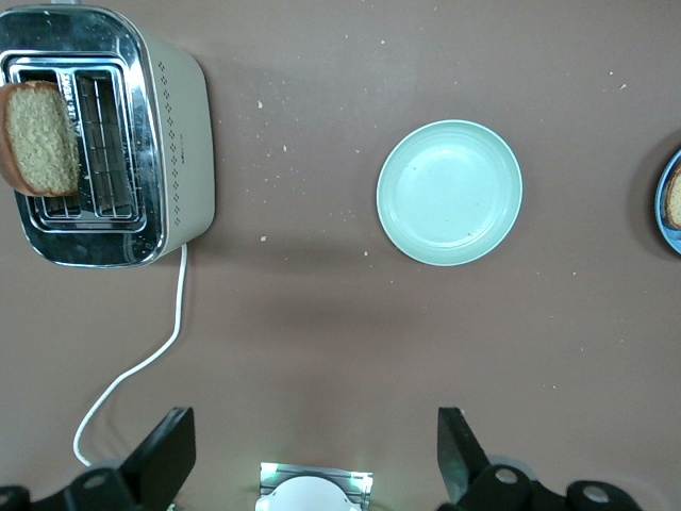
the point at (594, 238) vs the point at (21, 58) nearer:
The point at (21, 58).
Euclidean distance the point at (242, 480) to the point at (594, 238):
69.6cm.
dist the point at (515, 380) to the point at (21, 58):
73.8cm.
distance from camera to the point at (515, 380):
65.5cm.
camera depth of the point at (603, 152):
56.2cm.
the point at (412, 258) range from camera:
60.3cm.
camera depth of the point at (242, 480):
72.0cm.
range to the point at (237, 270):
61.6cm.
